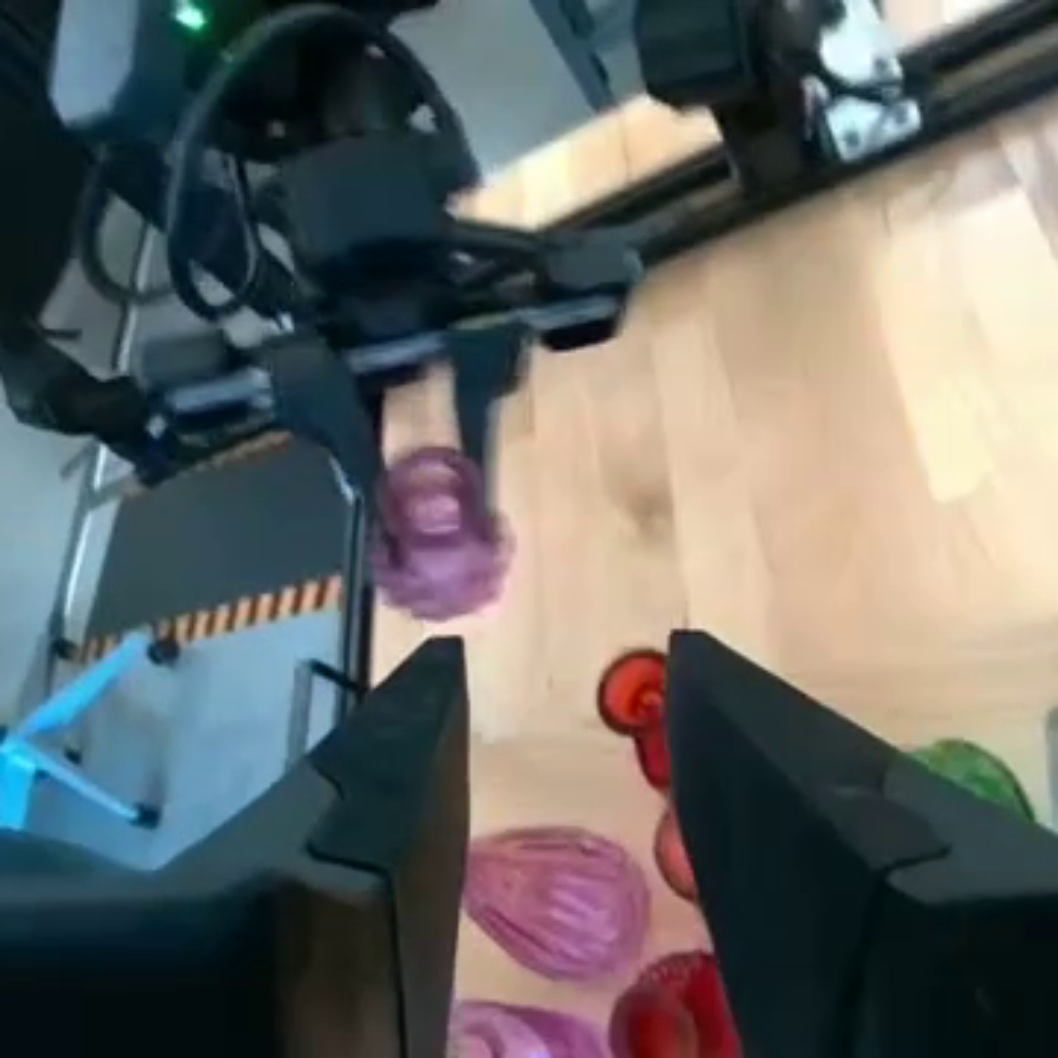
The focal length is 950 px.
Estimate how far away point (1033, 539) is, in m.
0.463
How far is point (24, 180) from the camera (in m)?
2.829
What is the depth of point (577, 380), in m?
0.681
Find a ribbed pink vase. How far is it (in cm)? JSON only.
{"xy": [553, 880], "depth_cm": 41.1}
